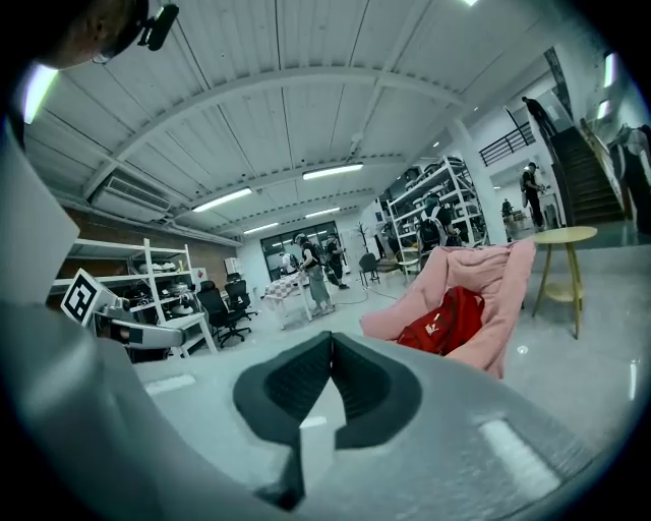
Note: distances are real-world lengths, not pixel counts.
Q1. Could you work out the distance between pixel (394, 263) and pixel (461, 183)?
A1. 3.17 metres

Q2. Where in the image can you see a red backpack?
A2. (442, 321)

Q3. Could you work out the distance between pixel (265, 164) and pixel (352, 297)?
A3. 3.20 metres

